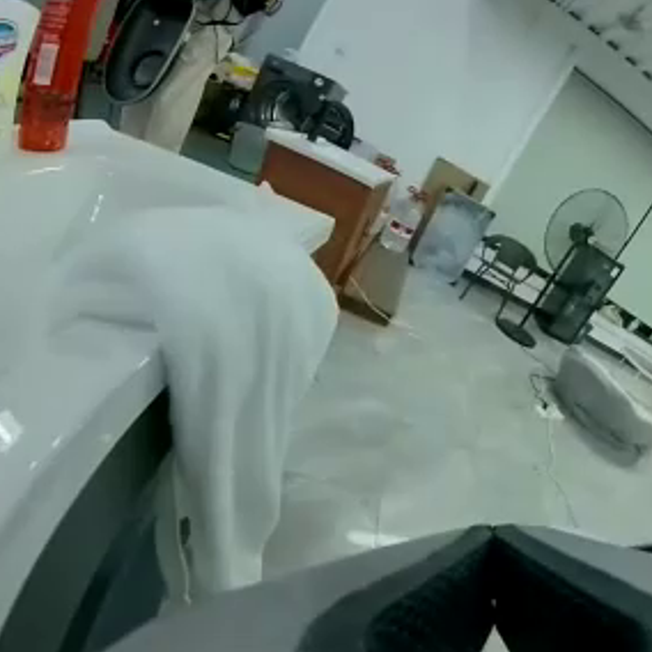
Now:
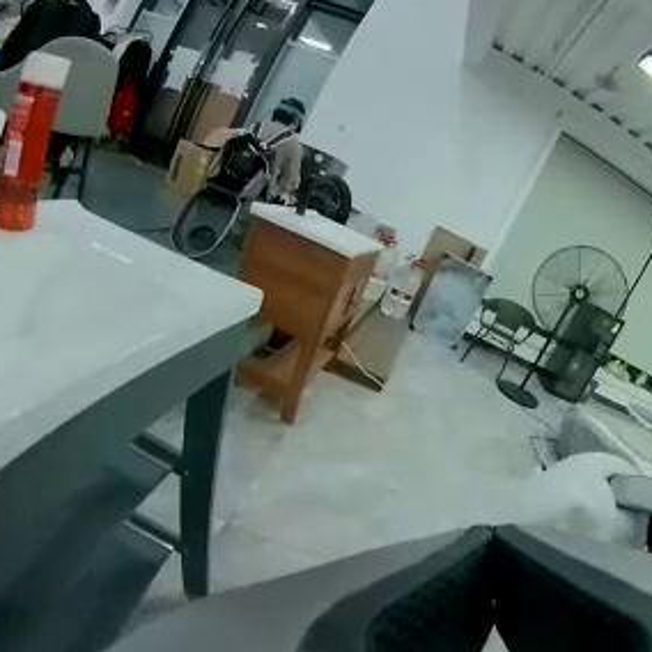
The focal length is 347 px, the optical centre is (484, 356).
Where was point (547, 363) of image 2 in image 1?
[545, 304]
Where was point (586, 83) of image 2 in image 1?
[605, 20]
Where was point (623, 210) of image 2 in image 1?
[630, 153]
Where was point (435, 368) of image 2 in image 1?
[436, 304]
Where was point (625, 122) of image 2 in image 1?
[641, 64]
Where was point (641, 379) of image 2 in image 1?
[633, 325]
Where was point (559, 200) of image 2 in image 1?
[565, 138]
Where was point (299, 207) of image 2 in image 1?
[309, 134]
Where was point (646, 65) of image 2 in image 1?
out of view
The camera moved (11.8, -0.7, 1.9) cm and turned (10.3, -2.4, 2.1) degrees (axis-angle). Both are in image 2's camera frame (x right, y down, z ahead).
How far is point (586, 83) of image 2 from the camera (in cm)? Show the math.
Match in image 1: (605, 20)
Lens distortion: too large to triangulate
Estimated depth ≈ 285.4 cm
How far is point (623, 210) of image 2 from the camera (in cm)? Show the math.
Match in image 1: (630, 153)
Lens distortion: too large to triangulate
Estimated depth ≈ 379.6 cm
